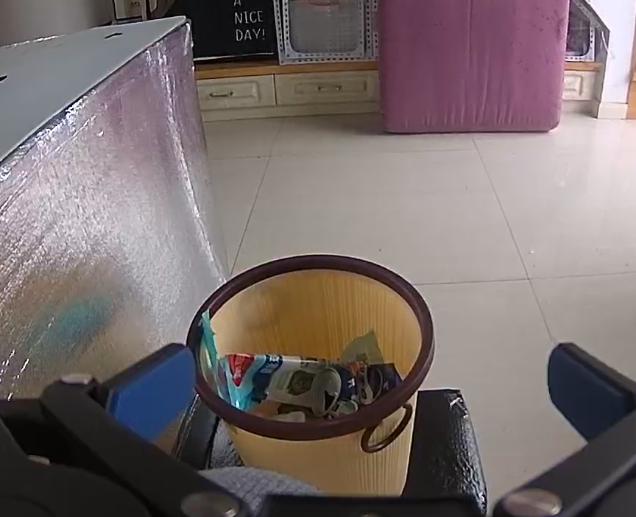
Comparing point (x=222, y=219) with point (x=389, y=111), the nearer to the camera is point (x=222, y=219).
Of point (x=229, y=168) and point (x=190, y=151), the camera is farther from point (x=229, y=168).
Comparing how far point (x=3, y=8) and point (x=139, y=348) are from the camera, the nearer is point (x=139, y=348).
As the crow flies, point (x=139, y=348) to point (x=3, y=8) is 2.38 meters.
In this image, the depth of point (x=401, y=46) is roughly 1.87 meters.
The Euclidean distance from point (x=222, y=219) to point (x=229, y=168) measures 0.36 meters.
